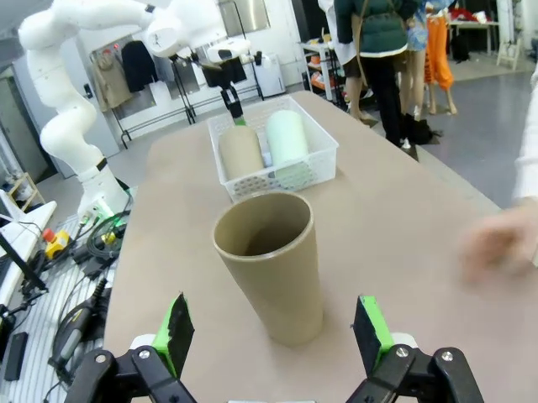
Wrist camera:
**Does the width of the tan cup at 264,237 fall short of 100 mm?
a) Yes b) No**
a

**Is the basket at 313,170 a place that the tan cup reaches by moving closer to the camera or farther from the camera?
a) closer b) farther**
b

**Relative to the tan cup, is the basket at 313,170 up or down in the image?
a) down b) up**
b

